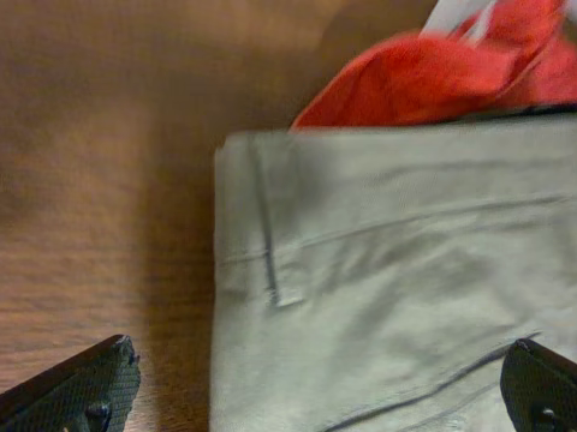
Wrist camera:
what depth is the surface at (x=546, y=376) at
No need to be exact.
The z-distance from the camera to the surface at (x=546, y=376) is 74 millimeters.
Say the depth of the surface at (x=411, y=246). No need to be exact.
The surface at (x=411, y=246) has a depth from the camera of 183 millimeters.
Depth ordering question: the surface at (x=421, y=89) in front of the surface at (x=310, y=287) relative to the camera?
no
Which has the larger distance to the camera, the surface at (x=456, y=295) or the surface at (x=77, y=384)?
Of the surface at (x=456, y=295) and the surface at (x=77, y=384), the one sitting further away is the surface at (x=456, y=295).
What depth does the camera see the surface at (x=309, y=99) at? No need to be exact.
In camera coordinates, the surface at (x=309, y=99) has a depth of 208 millimeters.
